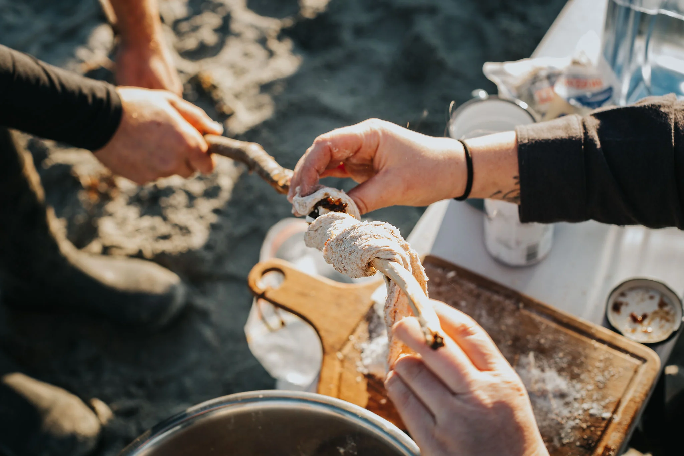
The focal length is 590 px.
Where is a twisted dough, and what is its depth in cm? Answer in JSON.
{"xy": [360, 253], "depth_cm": 54.0}
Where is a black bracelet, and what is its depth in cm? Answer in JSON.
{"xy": [469, 173], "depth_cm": 68.1}
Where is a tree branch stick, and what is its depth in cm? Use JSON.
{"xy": [252, 160], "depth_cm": 72.6}
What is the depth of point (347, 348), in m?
0.728
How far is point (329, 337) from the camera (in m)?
0.737
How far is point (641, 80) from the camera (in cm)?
83.3
